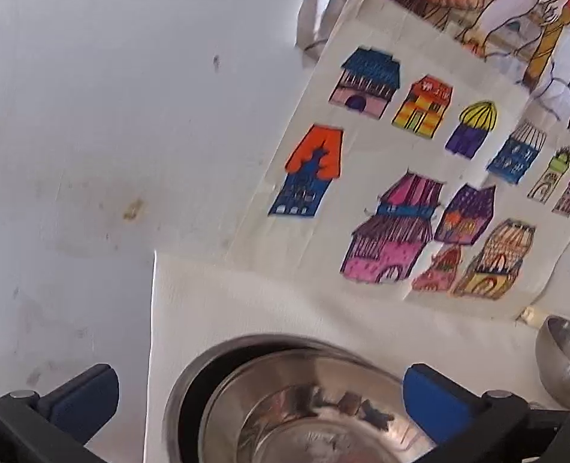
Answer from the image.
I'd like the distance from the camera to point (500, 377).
Point (500, 377) sits about 37.7 centimeters away.

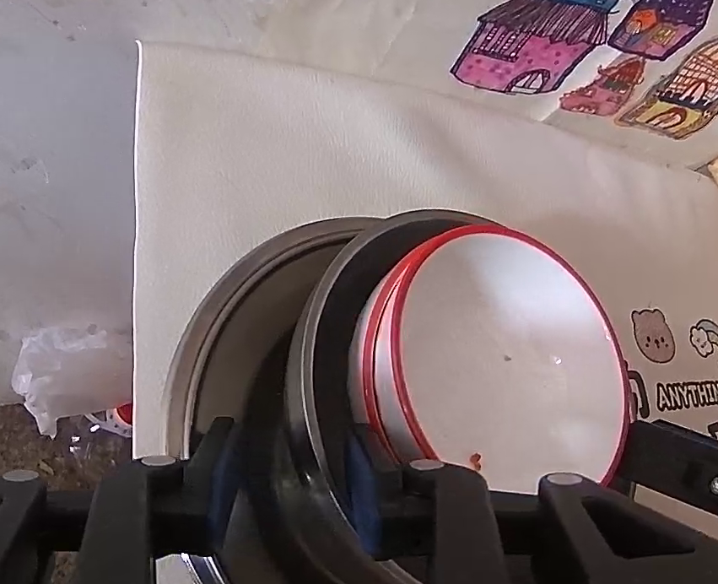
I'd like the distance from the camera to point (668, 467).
Point (668, 467) sits about 17.1 centimeters away.

